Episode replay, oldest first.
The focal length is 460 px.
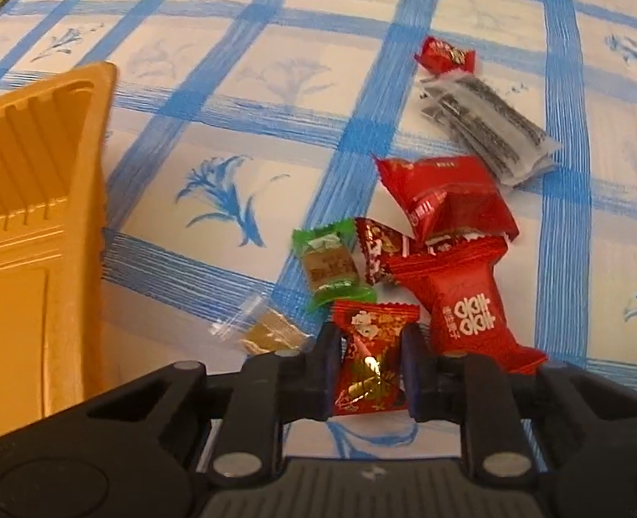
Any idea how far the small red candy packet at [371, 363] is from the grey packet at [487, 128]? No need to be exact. 14 centimeters
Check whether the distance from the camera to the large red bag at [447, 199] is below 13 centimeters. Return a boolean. False
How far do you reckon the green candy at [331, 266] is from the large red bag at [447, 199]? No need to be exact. 6 centimeters
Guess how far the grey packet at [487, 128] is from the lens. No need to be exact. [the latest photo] 22 centimeters
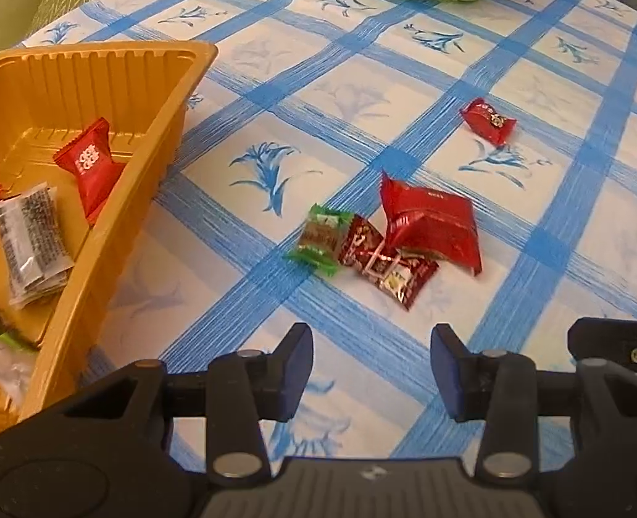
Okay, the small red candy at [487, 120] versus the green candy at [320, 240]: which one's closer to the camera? The green candy
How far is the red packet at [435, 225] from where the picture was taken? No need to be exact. 23 centimeters
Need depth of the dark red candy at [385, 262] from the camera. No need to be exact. 24 centimeters
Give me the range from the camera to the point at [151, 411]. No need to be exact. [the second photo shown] 8 centimeters
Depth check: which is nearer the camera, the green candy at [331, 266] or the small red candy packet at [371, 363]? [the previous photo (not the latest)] The small red candy packet
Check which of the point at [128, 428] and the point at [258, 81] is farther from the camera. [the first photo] The point at [258, 81]
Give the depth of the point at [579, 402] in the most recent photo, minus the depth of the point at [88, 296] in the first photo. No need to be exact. -6 centimeters
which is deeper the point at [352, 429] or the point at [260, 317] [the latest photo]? The point at [260, 317]
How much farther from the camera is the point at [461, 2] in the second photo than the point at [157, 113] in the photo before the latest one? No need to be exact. 17 centimeters
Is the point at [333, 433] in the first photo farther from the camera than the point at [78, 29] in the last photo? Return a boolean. False
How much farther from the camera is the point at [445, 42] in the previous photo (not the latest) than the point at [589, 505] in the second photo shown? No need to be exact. 22 centimeters
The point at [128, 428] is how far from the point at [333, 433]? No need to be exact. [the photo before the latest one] 12 centimeters
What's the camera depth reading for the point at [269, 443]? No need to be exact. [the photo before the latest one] 7 centimeters
